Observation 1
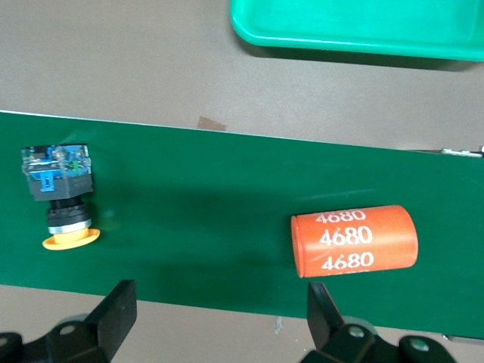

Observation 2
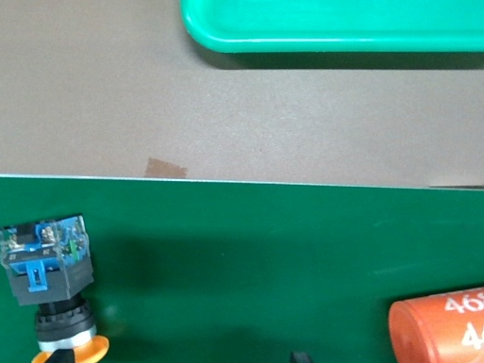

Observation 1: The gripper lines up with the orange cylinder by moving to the right.
